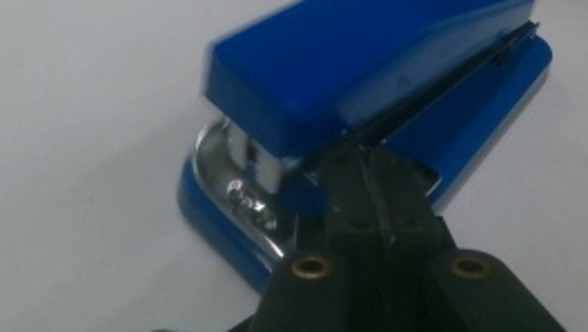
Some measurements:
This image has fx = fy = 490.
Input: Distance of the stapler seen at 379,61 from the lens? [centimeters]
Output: That's 8.8 cm.
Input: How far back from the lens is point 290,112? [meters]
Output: It's roughly 0.086 m from the lens.
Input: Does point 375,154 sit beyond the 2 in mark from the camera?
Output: Yes
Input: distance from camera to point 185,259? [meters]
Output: Around 0.125 m.
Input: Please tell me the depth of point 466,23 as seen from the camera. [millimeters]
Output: About 99 mm from the camera.
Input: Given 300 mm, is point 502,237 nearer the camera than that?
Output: Yes
